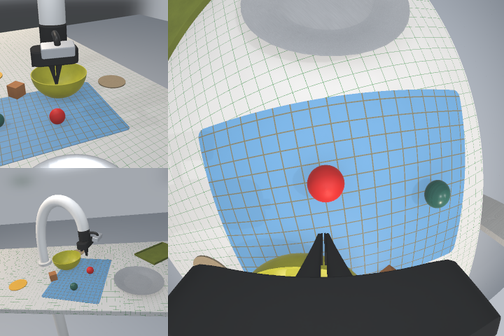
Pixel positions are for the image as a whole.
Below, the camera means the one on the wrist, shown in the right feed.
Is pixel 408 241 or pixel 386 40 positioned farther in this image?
pixel 408 241

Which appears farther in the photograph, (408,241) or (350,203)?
(408,241)

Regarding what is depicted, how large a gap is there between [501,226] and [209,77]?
5.242ft

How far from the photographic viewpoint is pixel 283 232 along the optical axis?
230 mm

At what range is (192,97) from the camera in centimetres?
17.8

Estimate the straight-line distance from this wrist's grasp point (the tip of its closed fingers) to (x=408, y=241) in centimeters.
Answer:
20.4

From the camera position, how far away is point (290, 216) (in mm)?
226

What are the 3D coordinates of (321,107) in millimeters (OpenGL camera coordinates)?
(-16, 73, -202)

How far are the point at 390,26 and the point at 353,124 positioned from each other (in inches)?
5.92

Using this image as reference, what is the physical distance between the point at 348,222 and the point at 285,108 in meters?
0.170

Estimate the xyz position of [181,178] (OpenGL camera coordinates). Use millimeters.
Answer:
(-244, -18, -199)

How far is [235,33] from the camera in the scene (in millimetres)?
167

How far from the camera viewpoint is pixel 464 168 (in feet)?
0.786

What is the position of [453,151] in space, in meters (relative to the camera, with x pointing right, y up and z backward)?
(0.185, 0.025, -0.231)

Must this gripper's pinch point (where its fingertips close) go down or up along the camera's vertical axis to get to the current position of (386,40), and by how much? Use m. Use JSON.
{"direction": "up", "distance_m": 0.204}

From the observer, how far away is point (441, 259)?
278 millimetres

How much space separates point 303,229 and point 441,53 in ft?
1.125

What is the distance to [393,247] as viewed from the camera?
25.3 cm

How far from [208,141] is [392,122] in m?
0.250

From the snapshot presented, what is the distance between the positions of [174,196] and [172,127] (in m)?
0.120

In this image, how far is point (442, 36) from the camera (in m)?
0.195

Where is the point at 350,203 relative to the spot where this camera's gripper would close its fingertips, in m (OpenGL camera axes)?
(0.027, 0.000, -0.118)

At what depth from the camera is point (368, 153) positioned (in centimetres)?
21.9
